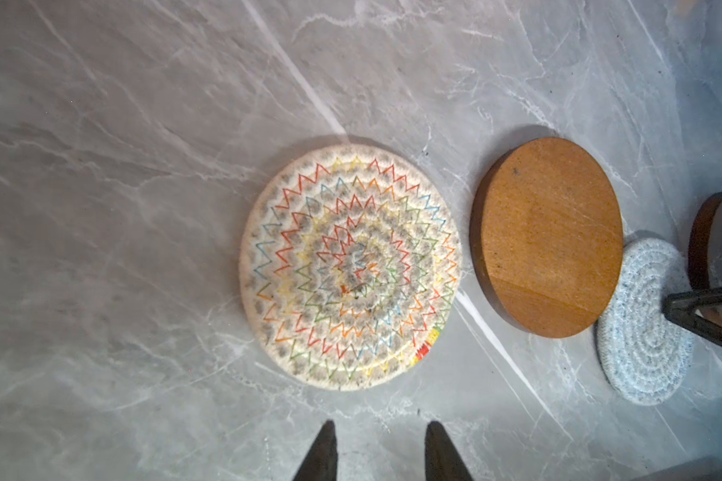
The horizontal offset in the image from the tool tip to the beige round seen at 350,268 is 0.013 m to the left.
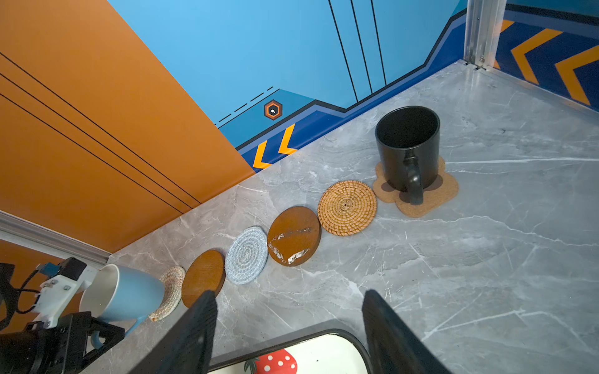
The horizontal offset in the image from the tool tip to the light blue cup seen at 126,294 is 0.279 m to the left.
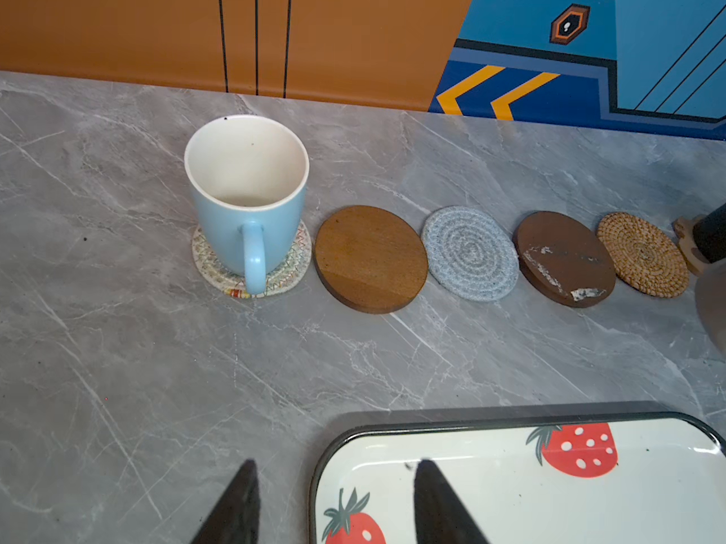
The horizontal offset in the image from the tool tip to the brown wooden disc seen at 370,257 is 0.034 m to the right.
